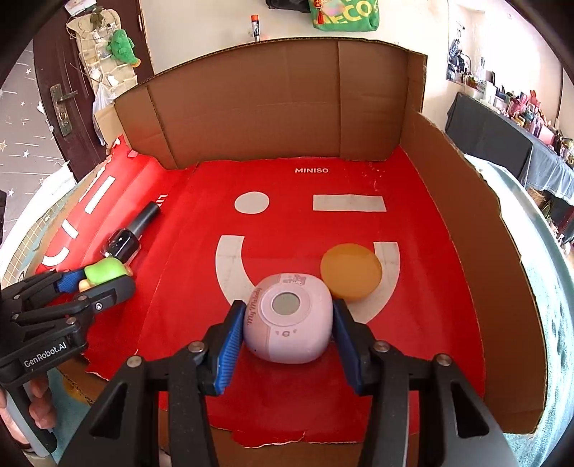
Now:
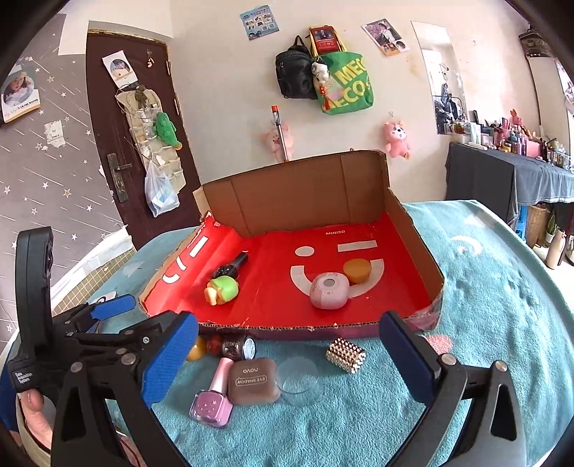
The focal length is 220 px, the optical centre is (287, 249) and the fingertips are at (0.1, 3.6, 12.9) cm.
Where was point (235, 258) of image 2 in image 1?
[139, 215]
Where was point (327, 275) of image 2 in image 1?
[283, 280]
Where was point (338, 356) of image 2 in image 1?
out of view
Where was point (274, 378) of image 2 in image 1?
out of view
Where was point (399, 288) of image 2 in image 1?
[432, 317]
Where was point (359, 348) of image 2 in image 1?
out of view
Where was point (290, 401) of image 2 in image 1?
out of view
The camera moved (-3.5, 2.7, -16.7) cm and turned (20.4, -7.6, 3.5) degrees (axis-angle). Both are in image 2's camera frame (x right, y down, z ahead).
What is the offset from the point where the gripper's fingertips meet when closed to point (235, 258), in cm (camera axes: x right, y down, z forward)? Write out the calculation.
In image 1: (139, 215)
Lens distortion: too large to triangulate
Depth ≈ 36.6 cm
Right of the camera = (x - centre x) * depth / focal length = (235 - 287) * 36.6 / 220 = -8.7 cm
Down from the camera = (y - centre y) * depth / focal length = (258 - 249) * 36.6 / 220 = 1.5 cm
Offset = (right, down, depth) - fingertips = (-8.7, 1.5, 36.6) - (0.1, 3.6, 12.9) = (-8.8, -2.1, 23.7) cm
If I closed now, would that point be between the fingertips? no
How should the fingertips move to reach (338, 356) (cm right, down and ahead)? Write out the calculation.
In image 1: out of view, so can't triangulate
Depth ≈ 17.6 cm
Right of the camera ≈ 4.5 cm
Down from the camera ≈ 9.5 cm
Offset = (right, down, depth) - fingertips = (4.5, 9.5, 17.6) - (0.1, 3.6, 12.9) = (4.4, 5.9, 4.7) cm
If I closed now, would that point be between the fingertips? no
